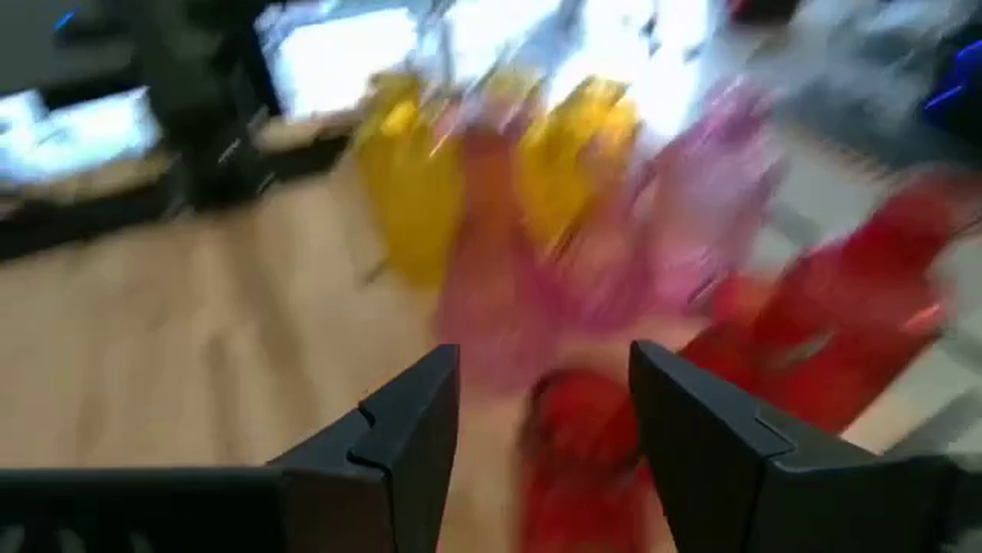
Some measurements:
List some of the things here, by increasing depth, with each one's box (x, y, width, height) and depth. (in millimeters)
- red glass vase: [681, 172, 301, 261]; 182 mm
- pink glass vase: [437, 118, 120, 274]; 236 mm
- pink glass vase: [651, 81, 133, 232]; 241 mm
- pink glass vase: [528, 183, 123, 150]; 252 mm
- yellow glass vase: [356, 74, 106, 213]; 270 mm

